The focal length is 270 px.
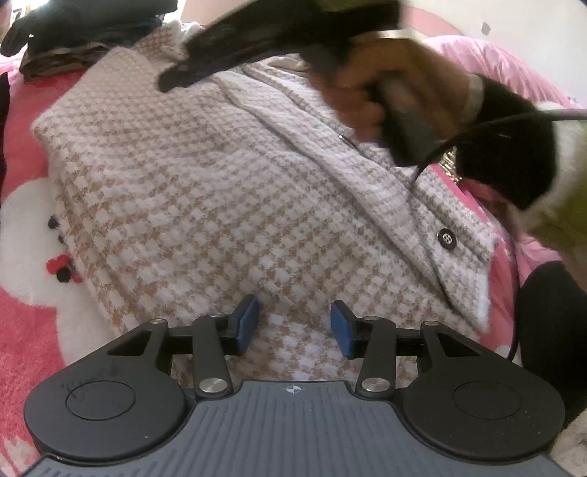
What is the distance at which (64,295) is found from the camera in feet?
0.373

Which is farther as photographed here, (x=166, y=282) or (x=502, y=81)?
(x=502, y=81)

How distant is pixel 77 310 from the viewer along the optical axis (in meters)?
0.113

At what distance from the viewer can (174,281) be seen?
141 millimetres

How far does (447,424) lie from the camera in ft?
0.141

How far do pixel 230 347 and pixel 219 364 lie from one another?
0.083 feet

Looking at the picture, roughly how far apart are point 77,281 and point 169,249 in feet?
0.206

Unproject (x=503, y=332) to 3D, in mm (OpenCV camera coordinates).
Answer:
(273, 120, 267)

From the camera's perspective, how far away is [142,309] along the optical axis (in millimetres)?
121

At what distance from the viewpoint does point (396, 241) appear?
0.233 meters

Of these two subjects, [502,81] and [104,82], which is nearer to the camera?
[104,82]

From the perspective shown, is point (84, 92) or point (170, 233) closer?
point (170, 233)

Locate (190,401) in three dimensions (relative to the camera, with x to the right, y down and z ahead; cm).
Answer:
(-2.6, 4.0, 5.6)

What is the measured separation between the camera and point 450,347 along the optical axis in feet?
0.252

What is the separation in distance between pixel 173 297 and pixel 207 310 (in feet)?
0.065

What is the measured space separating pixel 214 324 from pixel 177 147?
180mm

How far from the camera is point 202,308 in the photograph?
5.52 inches
